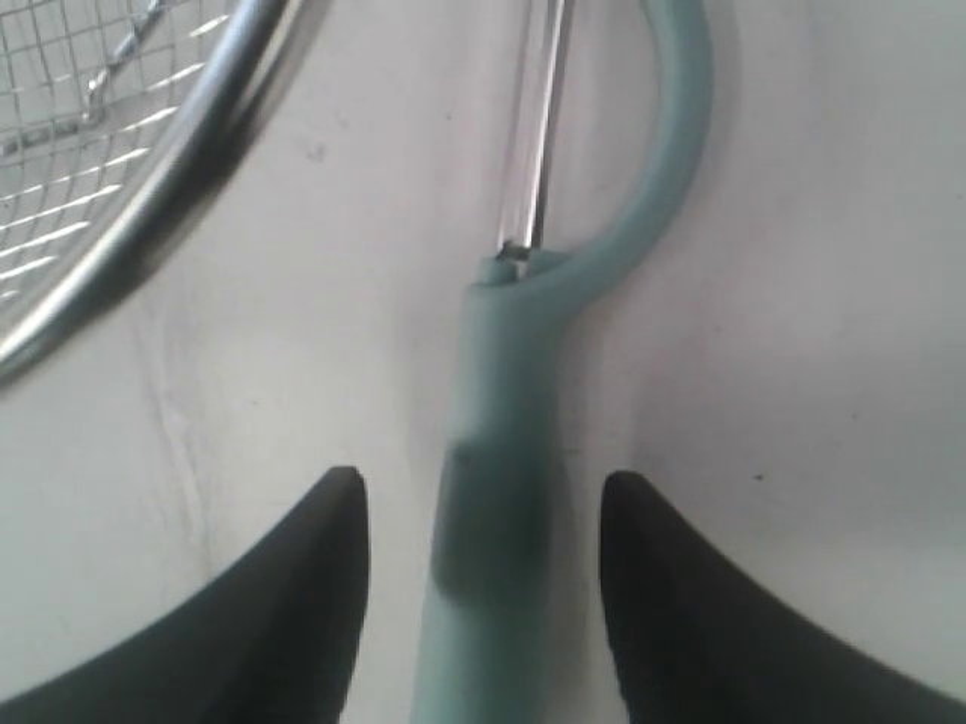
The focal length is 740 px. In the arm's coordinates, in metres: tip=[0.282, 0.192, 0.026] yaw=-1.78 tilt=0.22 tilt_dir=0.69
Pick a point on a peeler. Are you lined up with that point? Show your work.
Peeler: at (497, 439)
Spot straight below the gripper: (491, 537)
Offset right in the image ≈ 0.000 m
Offset up in the image ≈ 0.015 m
Image right, in the arm's axes = (cos(yaw), sin(yaw)) = (cos(-1.78), sin(-1.78)) = (-0.208, -0.978)
Image up, in the arm's axes = (-sin(yaw), cos(yaw)) = (0.978, -0.208)
Move = offset right × image right + offset up × image up = 0.000 × (-0.208, -0.978) + 0.015 × (0.978, -0.208) = (0.015, -0.003) m
Target = tip + move = (0.282, 0.192) + (0.015, -0.003) = (0.297, 0.189) m
Length of the move = √(0.015² + (-0.003)²) = 0.015 m
Lined up (within 0.02 m)? 0.015 < 0.02, so yes
